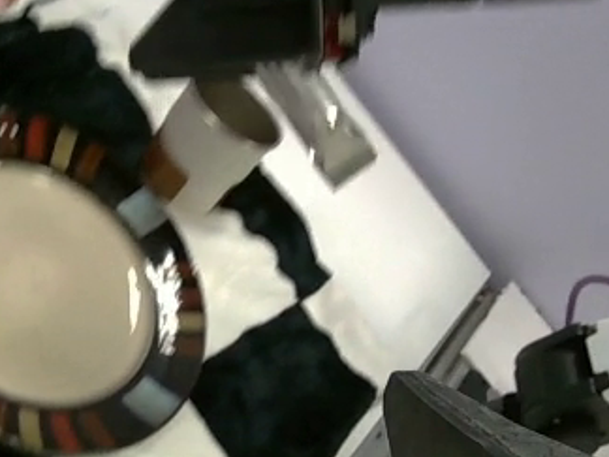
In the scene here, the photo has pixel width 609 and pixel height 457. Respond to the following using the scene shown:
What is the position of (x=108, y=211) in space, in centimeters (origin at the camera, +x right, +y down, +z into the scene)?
(-12.9, -1.1, 47.4)

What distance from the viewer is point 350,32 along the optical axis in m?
0.305

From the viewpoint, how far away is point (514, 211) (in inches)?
33.84

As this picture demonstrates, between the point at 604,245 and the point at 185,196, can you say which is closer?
the point at 185,196

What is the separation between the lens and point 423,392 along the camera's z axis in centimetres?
13.3

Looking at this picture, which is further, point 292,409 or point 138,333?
point 292,409

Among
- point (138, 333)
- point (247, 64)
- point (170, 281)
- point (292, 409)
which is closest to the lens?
point (247, 64)

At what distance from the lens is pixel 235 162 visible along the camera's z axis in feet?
1.664

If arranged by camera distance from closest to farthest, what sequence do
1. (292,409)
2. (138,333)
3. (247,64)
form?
(247,64) → (138,333) → (292,409)

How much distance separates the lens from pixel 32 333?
1.278ft

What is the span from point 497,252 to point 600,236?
0.351 ft

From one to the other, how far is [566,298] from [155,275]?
560mm

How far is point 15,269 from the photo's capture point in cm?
40.6

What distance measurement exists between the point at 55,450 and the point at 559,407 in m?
0.360

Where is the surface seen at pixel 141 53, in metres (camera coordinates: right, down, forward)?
(-0.068, -0.073, 0.309)

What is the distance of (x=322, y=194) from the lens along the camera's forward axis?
2.320ft

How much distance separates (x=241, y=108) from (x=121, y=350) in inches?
8.15

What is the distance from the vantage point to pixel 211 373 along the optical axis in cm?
47.4

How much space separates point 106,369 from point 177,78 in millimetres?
184

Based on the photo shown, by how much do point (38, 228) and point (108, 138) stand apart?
0.375 feet

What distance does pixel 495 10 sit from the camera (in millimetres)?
807

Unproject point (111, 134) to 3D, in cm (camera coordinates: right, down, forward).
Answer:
(-14.0, -6.8, 52.8)
